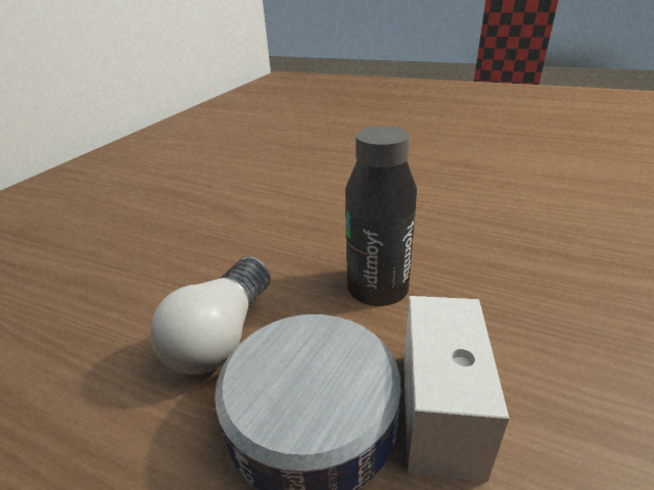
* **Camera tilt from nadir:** 56°
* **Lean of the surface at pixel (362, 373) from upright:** 90°
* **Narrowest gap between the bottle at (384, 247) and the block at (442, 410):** 4.4 cm
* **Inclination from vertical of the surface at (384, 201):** 19°
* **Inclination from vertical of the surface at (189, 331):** 41°
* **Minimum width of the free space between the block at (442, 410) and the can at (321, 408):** 0.4 cm
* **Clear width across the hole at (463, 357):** 1.0 cm
